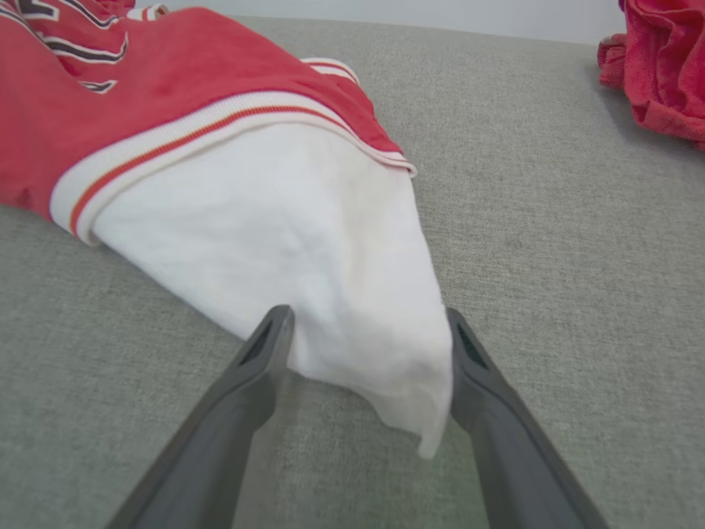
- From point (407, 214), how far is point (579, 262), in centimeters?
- 7.3 cm
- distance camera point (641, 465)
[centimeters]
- 9.9 cm
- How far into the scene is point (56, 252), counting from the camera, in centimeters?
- 14.7 cm
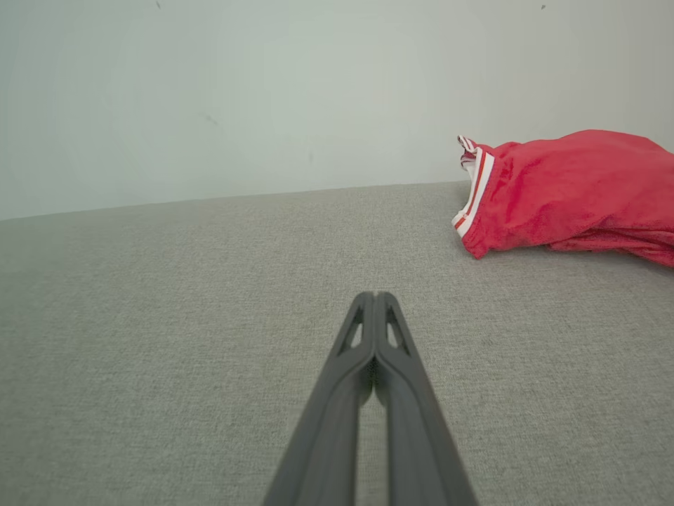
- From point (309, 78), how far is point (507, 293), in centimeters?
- 45.6 cm
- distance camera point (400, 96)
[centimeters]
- 53.4 cm
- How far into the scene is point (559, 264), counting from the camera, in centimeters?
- 24.3 cm
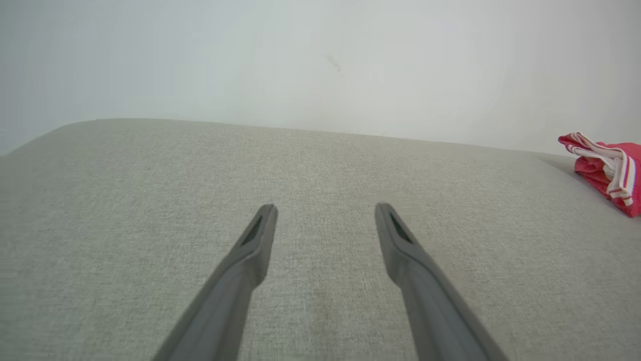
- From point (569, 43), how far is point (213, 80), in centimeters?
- 80.2 cm
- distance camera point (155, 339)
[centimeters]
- 13.2 cm
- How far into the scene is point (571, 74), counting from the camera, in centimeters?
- 57.4 cm
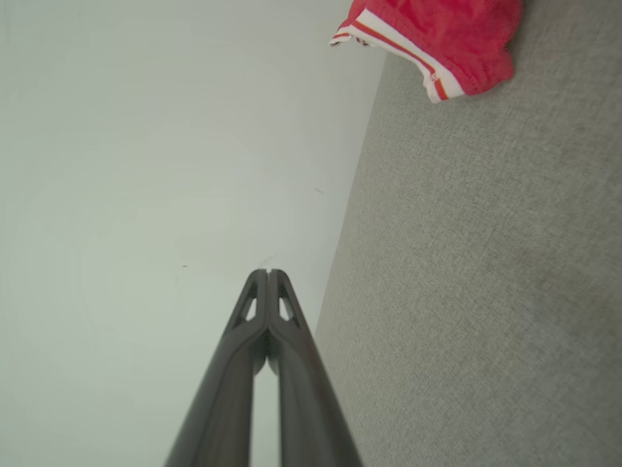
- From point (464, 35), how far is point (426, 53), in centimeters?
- 1.7 cm
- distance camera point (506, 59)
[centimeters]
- 13.1 cm
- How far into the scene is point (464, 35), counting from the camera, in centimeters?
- 12.9 cm
